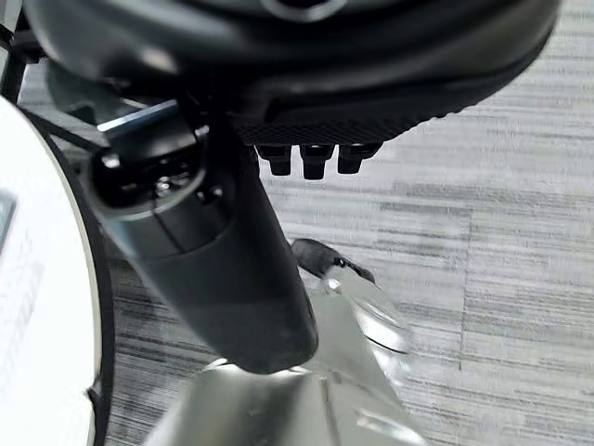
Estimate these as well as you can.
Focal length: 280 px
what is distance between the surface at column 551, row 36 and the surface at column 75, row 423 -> Straight line: 109.6cm.
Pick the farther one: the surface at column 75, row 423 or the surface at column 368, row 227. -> It would be the surface at column 368, row 227.
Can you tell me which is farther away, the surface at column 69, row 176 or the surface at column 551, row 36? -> It would be the surface at column 551, row 36.
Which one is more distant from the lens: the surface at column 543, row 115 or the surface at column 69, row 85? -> The more distant is the surface at column 543, row 115.
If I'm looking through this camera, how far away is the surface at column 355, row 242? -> I'd say 63.8cm.
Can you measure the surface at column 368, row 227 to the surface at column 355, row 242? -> Close to 4.6cm.
